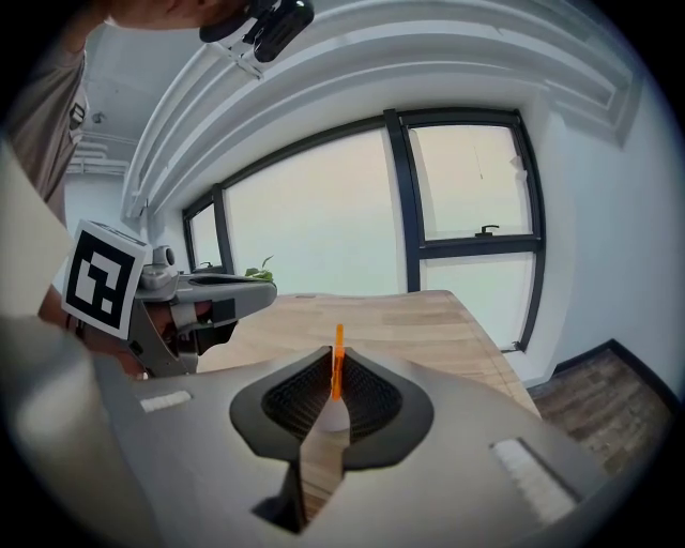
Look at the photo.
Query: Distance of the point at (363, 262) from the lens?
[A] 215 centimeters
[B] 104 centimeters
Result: [B]
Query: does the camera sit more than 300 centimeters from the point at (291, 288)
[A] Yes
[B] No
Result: [B]
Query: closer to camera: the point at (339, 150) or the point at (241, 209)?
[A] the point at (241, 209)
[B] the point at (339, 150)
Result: [B]
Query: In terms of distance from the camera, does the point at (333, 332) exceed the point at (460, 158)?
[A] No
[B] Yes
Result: [A]
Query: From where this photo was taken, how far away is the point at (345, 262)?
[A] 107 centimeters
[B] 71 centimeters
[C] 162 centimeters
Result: [A]
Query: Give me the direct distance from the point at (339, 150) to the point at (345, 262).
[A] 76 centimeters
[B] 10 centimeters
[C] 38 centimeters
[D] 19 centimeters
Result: [A]
